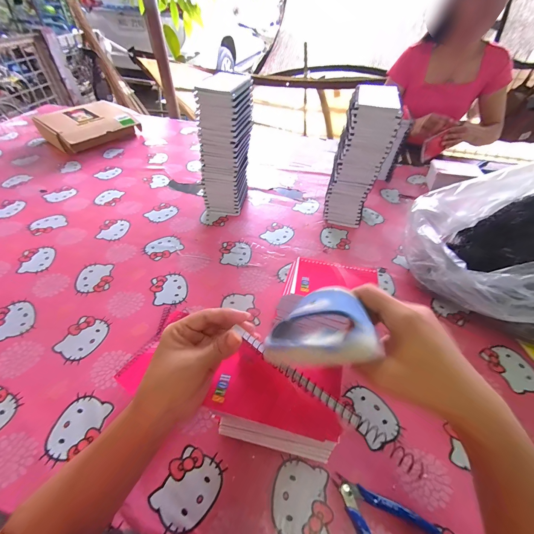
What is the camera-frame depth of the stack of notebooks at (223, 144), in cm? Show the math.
Edge pixels: (222, 71), (227, 215)
Actual span parallel to the image plane ≈ 35.5 cm
Apparent span = √((227 − 222)² + (215 − 71)²) = 144 px
Focal length ≈ 270 px
Depth = focal length × actual span ÷ apparent span = 270 × 35.5 ÷ 144 = 66.6 cm
